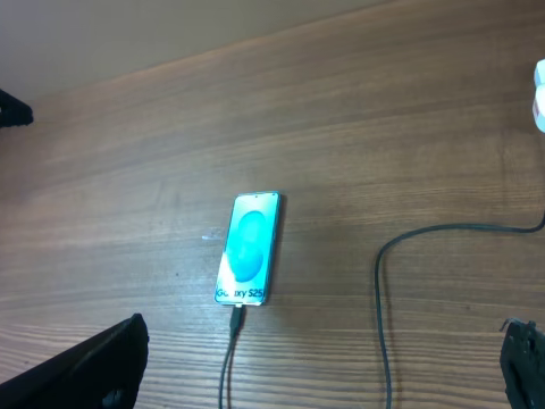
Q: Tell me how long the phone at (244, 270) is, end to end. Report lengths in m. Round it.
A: 0.15 m.
